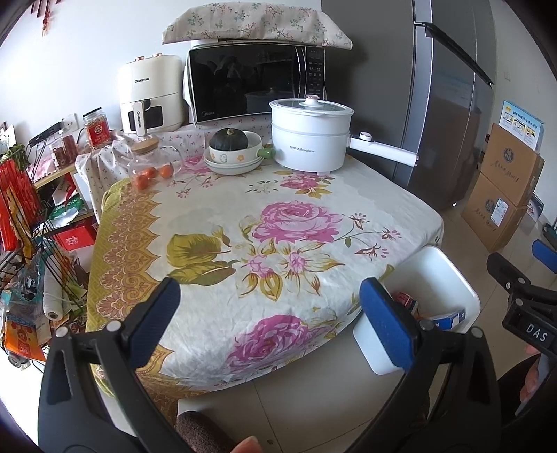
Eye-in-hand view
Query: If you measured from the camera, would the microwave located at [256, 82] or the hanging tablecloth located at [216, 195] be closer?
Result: I'd say the hanging tablecloth.
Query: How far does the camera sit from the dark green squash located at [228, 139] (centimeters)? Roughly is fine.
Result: Close to 52 cm.
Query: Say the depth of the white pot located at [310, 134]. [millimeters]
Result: It's about 484 mm away.
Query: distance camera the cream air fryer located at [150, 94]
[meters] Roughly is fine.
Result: The cream air fryer located at [150, 94] sits about 0.53 m away.
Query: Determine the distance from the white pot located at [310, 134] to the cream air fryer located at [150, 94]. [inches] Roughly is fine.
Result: 21 in or so.
